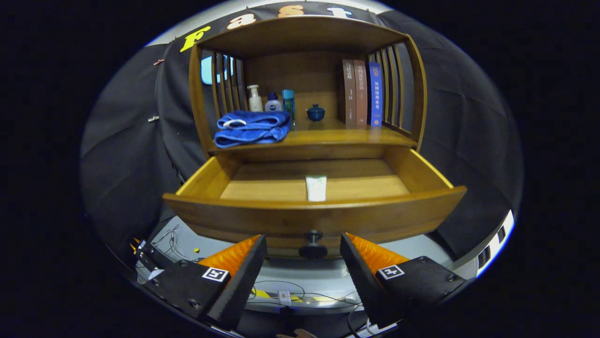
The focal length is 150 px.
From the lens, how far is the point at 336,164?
46.7 centimetres

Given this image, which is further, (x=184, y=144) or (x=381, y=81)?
(x=184, y=144)

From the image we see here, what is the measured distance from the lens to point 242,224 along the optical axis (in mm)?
186

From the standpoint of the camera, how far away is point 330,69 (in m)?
0.476

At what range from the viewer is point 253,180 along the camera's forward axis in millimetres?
411

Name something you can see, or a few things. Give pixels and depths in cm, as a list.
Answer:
- folded blue towel (252, 127): 32.7 cm
- open warm-brown wooden drawer (314, 207): 15.7 cm
- small white tube (315, 187): 36.5 cm

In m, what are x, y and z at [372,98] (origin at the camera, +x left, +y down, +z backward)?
(-0.221, -0.281, -0.395)

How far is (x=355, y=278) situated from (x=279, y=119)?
364 mm

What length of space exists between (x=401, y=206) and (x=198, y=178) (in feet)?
1.183

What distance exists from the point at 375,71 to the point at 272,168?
49.5 centimetres

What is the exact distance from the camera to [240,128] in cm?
32.6

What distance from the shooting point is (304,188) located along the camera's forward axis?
370 millimetres

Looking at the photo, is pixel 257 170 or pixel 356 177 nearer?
pixel 356 177

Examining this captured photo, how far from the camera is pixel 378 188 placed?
1.150 ft

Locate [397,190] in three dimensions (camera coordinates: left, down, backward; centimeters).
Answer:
(-23.7, 4.5, -33.5)

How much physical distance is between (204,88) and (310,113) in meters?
0.851

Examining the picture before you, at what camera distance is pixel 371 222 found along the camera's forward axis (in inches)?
6.69

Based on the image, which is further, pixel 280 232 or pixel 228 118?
pixel 228 118
